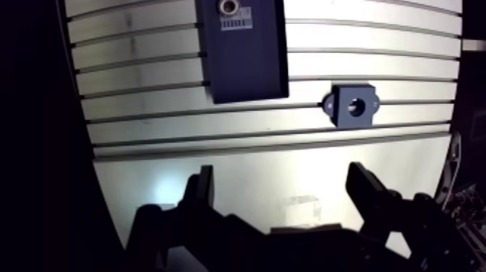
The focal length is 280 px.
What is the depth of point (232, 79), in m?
0.456
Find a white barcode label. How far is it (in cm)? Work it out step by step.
Location: (239, 22)
Opposite edges: (220, 20), (251, 17)
Apparent span = √((251 − 220)² + (20 − 17)²) = 31 px
Real span ≈ 4.9 cm
Depth = focal length × real span ÷ apparent span = 280 × 4.9 ÷ 31 = 44.3 cm
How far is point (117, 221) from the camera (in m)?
0.563
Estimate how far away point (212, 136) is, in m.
0.507
